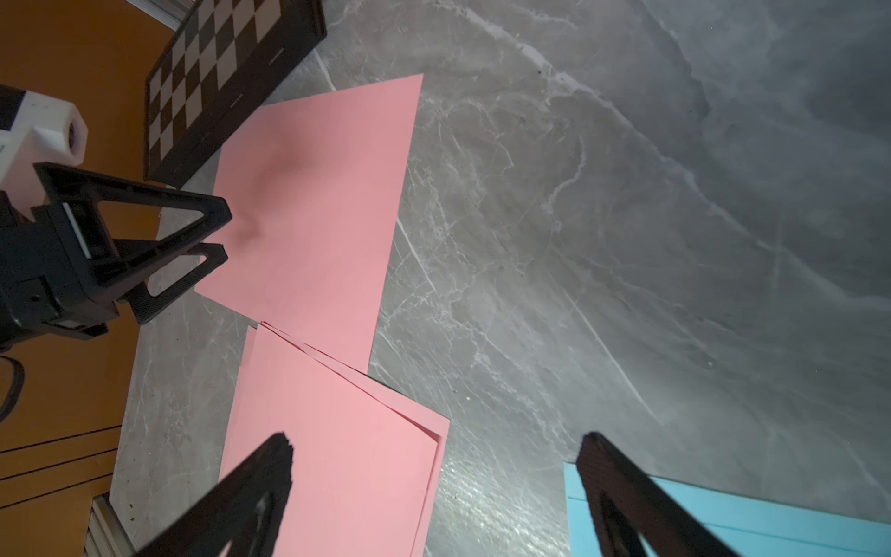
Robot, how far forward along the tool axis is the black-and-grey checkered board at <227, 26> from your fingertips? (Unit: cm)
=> Around 33.7 centimeters forward.
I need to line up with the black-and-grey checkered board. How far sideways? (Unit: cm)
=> About 22.3 centimeters left, I think.
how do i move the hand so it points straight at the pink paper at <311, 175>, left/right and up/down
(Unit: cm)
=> 11.8 centimeters left and 3.4 centimeters up, then it's aligned.
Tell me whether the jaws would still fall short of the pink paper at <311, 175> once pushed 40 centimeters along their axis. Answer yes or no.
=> No.
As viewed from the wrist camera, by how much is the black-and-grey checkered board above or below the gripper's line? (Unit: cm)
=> You need 15.7 centimeters up.
